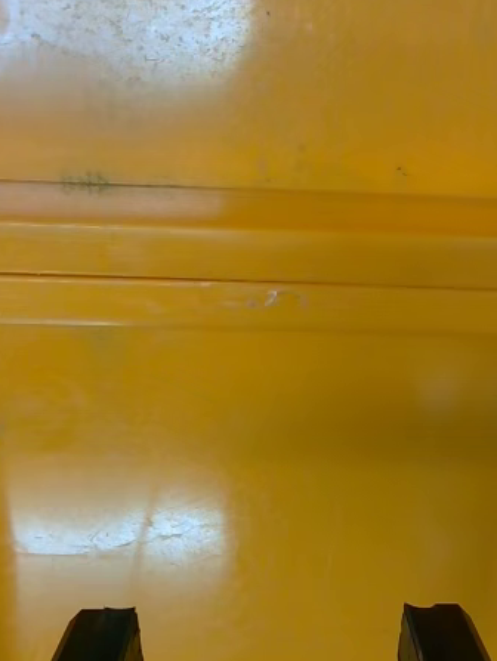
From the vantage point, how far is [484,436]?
255mm

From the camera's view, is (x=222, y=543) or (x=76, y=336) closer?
(x=76, y=336)

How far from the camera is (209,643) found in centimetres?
29.6

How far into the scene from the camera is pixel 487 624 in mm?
291

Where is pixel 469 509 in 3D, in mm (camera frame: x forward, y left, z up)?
(268, -105, -85)

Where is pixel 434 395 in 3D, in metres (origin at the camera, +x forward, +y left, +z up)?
(0.248, -0.081, -0.028)

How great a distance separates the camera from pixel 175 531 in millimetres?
273

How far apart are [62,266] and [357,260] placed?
84mm

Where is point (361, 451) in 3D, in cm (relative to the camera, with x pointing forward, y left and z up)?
(25.8, -5.1, -5.5)

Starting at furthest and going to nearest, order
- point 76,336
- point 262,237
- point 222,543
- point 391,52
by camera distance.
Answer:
point 222,543 → point 76,336 → point 391,52 → point 262,237

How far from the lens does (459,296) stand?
6.65 inches

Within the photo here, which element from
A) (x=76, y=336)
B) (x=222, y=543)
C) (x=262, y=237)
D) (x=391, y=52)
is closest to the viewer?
(x=262, y=237)

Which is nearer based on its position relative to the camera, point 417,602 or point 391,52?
point 391,52

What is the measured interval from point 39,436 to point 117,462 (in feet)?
0.117

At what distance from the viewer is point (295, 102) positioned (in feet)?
0.698

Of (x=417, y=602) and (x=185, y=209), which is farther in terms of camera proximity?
(x=417, y=602)

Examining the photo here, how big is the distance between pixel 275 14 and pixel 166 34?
0.039m

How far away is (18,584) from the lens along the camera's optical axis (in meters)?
0.284

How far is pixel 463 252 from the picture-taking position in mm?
164

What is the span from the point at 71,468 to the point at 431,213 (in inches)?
7.33

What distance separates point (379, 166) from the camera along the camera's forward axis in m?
0.219

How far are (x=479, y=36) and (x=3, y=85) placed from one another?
0.170 m

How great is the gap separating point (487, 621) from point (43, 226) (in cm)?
28.5
